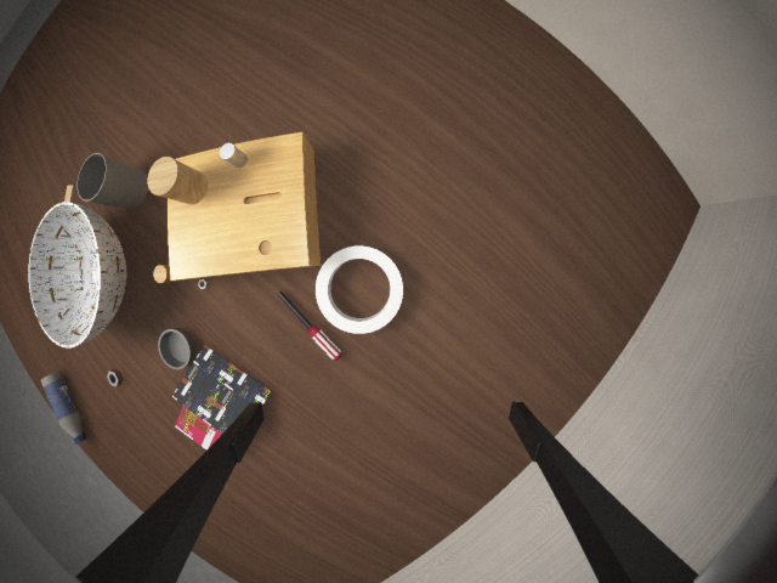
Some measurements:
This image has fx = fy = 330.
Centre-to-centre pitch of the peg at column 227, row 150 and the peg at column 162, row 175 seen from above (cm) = 7
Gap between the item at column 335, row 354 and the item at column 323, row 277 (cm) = 2
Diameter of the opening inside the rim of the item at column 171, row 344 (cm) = 5
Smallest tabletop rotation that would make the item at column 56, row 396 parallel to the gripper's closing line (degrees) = 66
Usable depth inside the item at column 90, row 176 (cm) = 10
